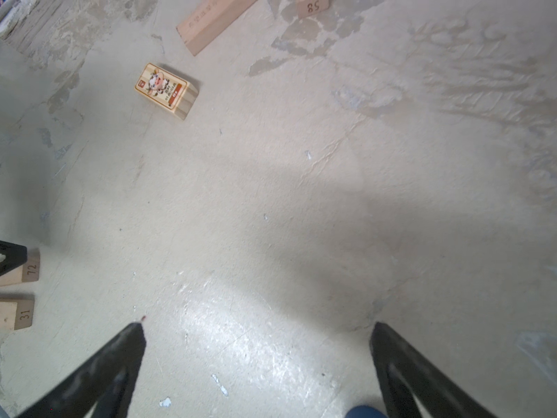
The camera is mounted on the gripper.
As for the printed block at pixel 165,89 and the point at 530,28, the farther away is the printed block at pixel 165,89.
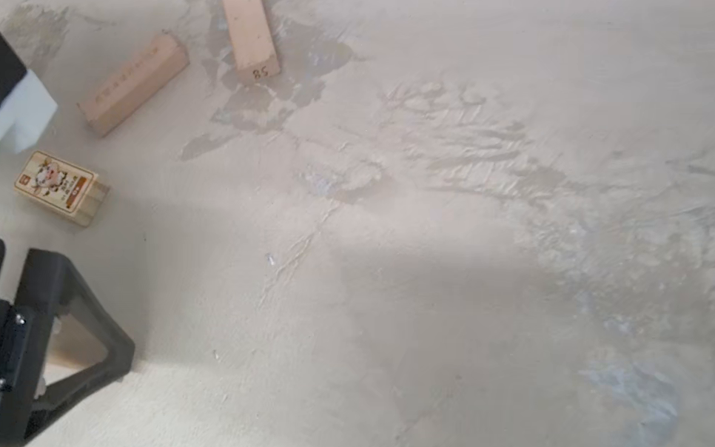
As for the ox-printed block at pixel 61,187 and the point at 45,410, the farther away is the ox-printed block at pixel 61,187.
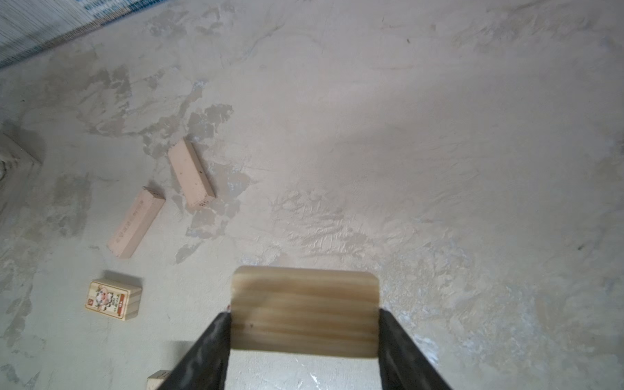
As for the bar at pixel 306,297 and the point at 55,243, the farther away is the point at 55,243.
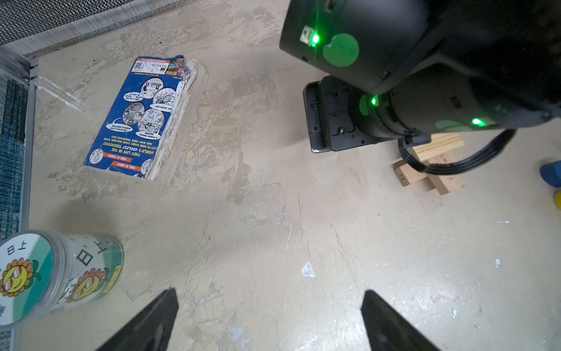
As for the jar at pixel 45,273 and the green lamps at pixel 316,39, the farther away is the jar.
